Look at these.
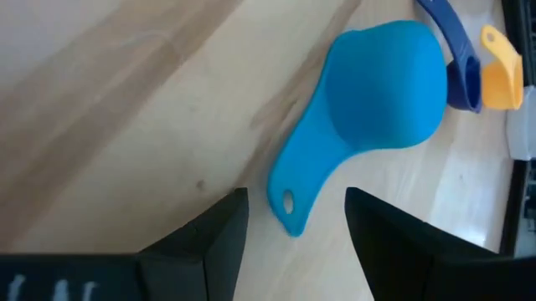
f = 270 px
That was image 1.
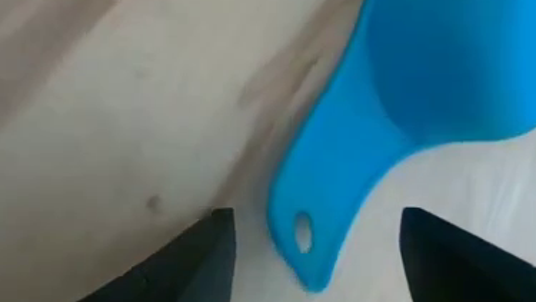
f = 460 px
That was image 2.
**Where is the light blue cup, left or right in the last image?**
Right.

